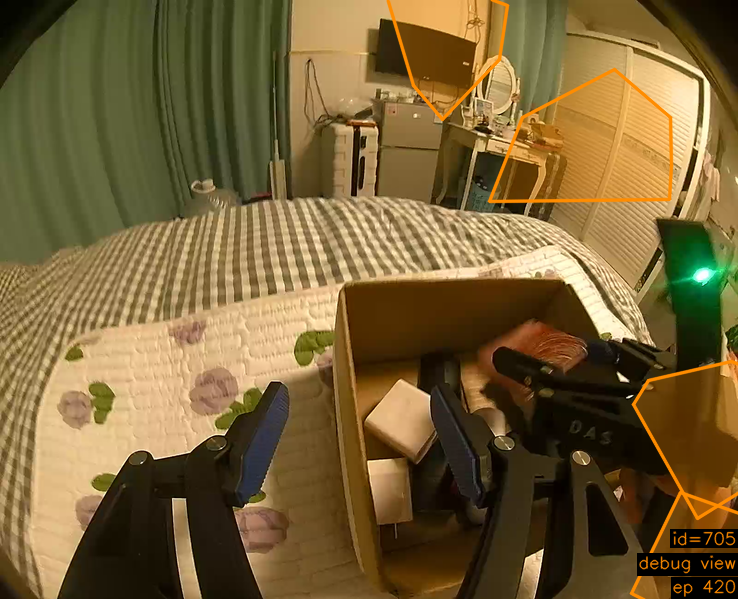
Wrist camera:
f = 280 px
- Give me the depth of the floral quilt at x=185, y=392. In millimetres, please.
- 214 millimeters
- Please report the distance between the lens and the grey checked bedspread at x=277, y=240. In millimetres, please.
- 335 millimeters
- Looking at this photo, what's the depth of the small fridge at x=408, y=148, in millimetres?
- 1524 millimeters
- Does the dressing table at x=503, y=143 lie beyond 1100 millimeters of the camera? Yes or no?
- yes
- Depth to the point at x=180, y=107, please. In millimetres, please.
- 1245 millimeters
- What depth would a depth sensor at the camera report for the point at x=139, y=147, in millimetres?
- 1075 millimeters
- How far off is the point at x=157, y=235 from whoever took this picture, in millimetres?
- 355 millimeters
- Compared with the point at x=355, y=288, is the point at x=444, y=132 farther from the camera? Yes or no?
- yes
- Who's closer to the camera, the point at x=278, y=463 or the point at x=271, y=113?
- the point at x=278, y=463
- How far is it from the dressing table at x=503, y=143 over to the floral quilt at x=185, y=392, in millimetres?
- 2083 millimeters
